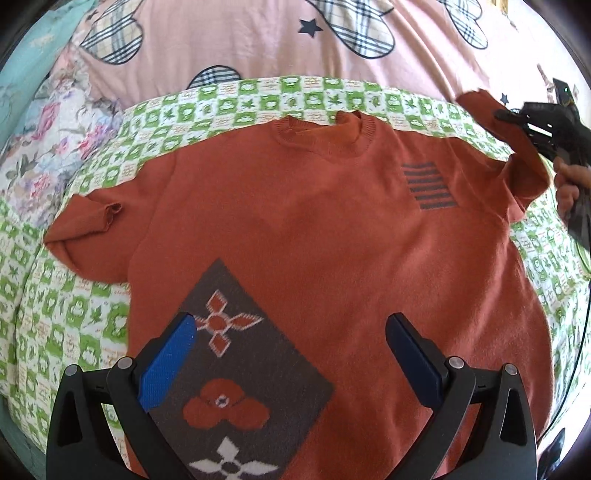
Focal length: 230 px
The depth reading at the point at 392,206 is twenty-six centimetres.
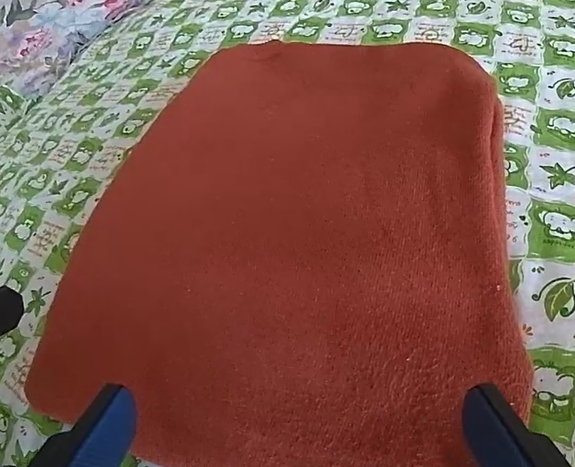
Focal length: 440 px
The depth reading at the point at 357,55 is thirty centimetres.
